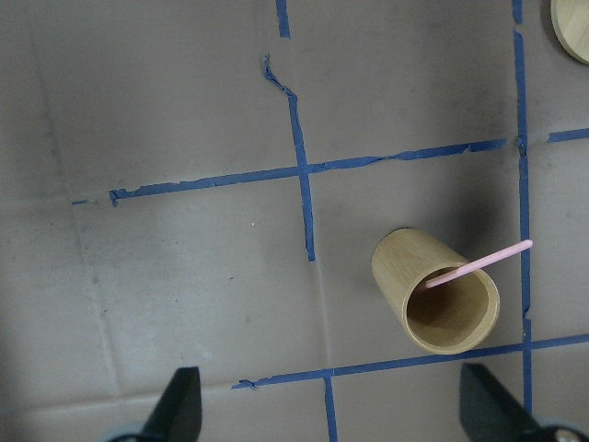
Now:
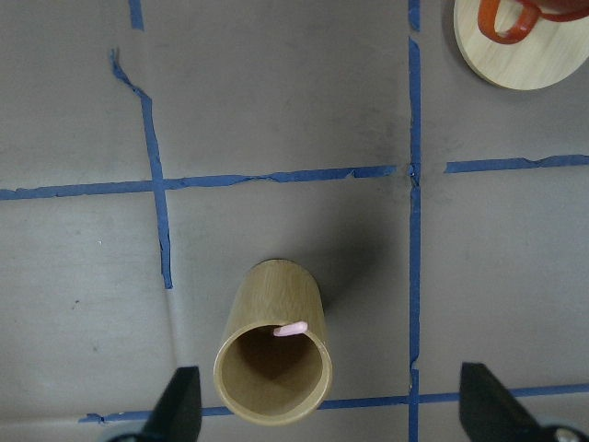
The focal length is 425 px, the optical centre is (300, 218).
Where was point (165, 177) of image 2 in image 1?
[308, 162]
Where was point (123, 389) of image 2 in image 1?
[271, 355]
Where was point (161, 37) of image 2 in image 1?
[305, 43]
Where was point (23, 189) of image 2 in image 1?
[186, 181]
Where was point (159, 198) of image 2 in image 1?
[304, 181]
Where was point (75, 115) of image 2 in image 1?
[232, 114]
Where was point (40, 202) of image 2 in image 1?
[200, 192]
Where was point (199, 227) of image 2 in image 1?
[338, 205]
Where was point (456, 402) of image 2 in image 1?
[565, 346]
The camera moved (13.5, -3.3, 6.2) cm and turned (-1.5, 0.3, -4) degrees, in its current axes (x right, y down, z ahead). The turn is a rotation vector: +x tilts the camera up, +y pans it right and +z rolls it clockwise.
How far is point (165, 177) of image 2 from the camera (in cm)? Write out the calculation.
Same point in image 1: (308, 162)
Lens distortion: small
Without the rotation = (308, 162) rotated by (1.5, -0.3, 4) degrees = (310, 151)
Disparity in x = 310 − 165 = 145 px
Pixels from centre = 310 − 300 = 10 px
Depth = (focal length × move right − pixels from centre × move ahead) ÷ disparity = (425 × 13.5 − 10 × 6.2) ÷ 145 = (5737.5 − 62) ÷ 145 = 5675.5 ÷ 145 = 39.1 cm
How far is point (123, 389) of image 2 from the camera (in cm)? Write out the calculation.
Same point in image 1: (271, 355)
Lens distortion: small
Without the rotation = (271, 355) rotated by (1.5, -0.3, 4) degrees = (260, 340)
Disparity in x = 260 − 123 = 137 px
Pixels from centre = 260 − 300 = -40 px
Depth = (focal length × move right − pixels from centre × move ahead) ÷ disparity = (425 × 13.5 − (-40) × 6.2) ÷ 137 = (5737.5 − (-248)) ÷ 137 = 5985.5 ÷ 137 = 43.7 cm
